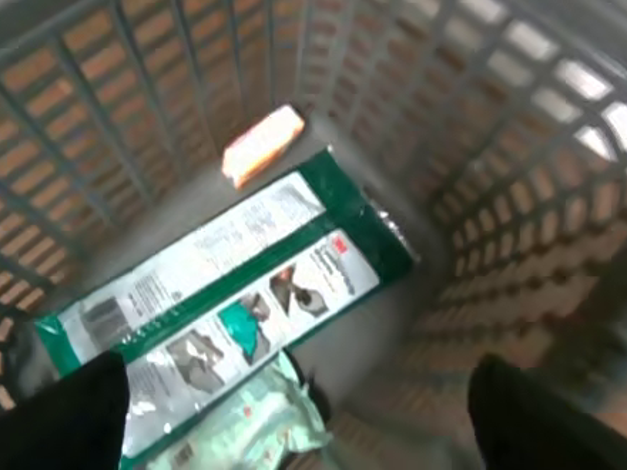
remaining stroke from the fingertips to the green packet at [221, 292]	0.25 m.
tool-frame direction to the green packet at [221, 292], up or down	Down.
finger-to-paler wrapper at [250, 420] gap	0.28 m.
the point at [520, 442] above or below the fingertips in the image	Below.
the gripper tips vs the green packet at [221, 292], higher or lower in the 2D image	Lower.
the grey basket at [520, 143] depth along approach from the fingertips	0.22 m.
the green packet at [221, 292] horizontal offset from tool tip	0.06 m left.
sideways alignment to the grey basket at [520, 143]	0.15 m right.
